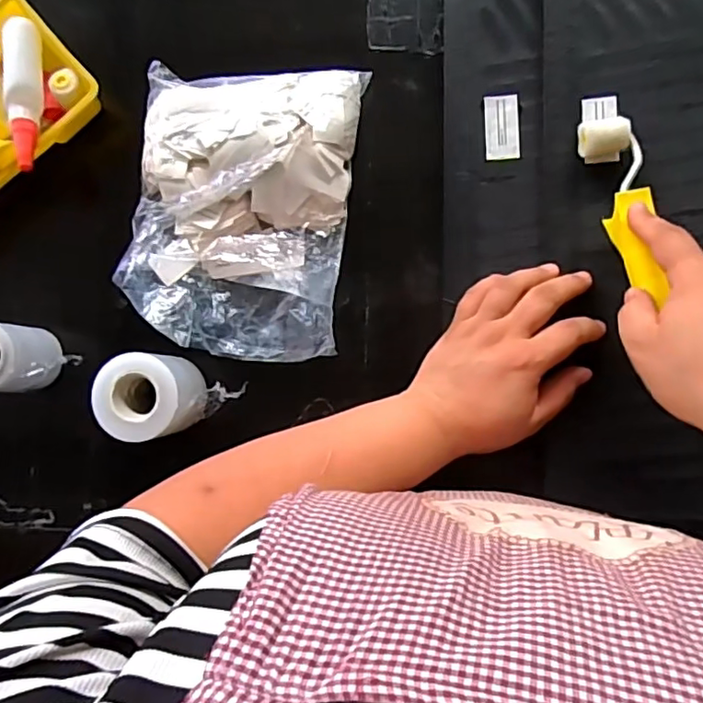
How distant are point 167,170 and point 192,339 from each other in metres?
0.132

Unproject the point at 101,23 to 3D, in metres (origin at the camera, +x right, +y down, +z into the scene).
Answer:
(-0.211, -0.277, 0.492)

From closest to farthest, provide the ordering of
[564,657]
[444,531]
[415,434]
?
[564,657], [444,531], [415,434]

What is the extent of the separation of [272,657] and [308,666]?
1.2 centimetres

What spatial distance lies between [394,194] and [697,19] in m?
0.261

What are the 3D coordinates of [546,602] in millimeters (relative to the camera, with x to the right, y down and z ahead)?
(72, 93, 217)

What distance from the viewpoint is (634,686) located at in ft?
0.613

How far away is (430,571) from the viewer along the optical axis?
22.6 centimetres

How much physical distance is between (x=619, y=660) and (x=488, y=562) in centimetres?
5.8

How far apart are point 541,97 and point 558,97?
0.013 metres

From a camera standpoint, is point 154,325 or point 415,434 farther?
point 154,325

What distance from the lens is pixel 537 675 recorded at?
186 mm

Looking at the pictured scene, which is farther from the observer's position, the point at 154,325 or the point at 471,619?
the point at 154,325

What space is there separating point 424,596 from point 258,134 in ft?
1.153

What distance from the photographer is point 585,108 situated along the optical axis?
1.479 ft

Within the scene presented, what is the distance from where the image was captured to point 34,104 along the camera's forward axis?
1.520 ft

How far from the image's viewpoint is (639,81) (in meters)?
0.444

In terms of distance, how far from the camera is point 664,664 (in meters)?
0.196

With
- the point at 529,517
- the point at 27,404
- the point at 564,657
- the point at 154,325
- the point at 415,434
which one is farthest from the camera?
the point at 27,404

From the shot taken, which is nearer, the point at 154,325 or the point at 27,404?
the point at 154,325

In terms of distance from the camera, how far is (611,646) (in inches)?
7.90

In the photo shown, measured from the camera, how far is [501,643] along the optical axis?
196 mm

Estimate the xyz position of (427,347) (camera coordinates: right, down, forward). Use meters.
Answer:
(0.060, -0.003, 0.460)
